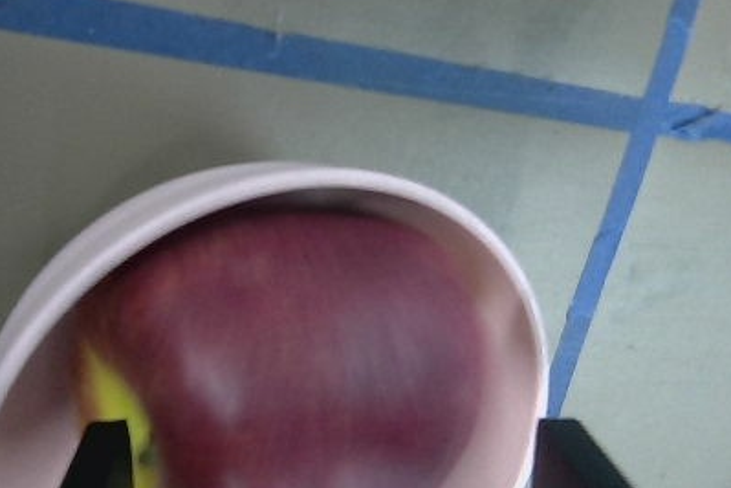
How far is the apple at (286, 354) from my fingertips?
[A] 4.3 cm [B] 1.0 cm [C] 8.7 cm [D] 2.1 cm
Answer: [D]
